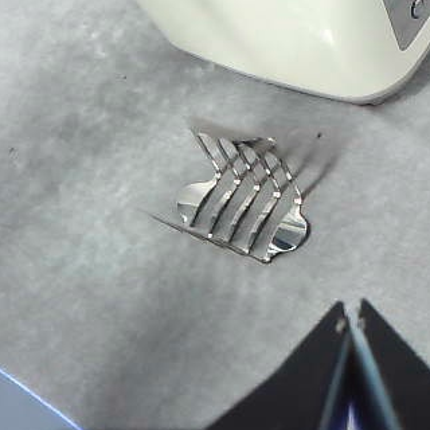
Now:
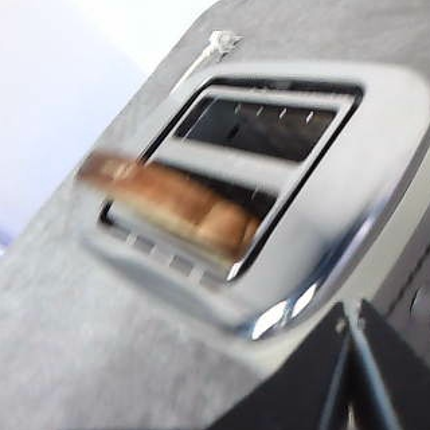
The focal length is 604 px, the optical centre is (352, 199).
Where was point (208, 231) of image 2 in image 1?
out of view
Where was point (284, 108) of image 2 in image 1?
out of view
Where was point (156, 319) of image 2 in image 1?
[65, 41]
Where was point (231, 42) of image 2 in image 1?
out of view
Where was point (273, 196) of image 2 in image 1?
out of view
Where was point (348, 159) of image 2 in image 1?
out of view
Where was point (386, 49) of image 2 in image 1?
out of view
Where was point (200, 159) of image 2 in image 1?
out of view
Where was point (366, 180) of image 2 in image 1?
out of view
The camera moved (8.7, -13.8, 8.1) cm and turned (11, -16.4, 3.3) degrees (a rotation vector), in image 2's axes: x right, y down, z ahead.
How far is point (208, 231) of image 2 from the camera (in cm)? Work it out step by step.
Same point in image 1: out of view, so can't triangulate
Estimated depth ≈ 28.9 cm
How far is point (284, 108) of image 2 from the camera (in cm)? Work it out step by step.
Same point in image 1: out of view, so can't triangulate
Estimated depth ≈ 32.8 cm
